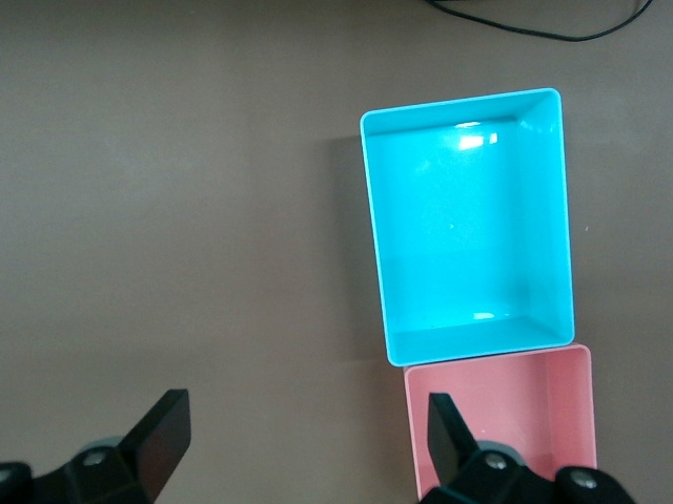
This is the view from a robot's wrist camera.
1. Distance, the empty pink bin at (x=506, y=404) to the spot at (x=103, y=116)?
73.1 centimeters
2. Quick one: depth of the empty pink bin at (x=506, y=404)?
61.9 centimeters
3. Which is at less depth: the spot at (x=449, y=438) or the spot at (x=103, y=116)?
the spot at (x=449, y=438)
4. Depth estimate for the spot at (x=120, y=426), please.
63.3 centimeters
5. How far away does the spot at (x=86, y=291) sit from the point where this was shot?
60.6 centimeters
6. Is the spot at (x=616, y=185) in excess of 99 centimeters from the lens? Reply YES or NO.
NO
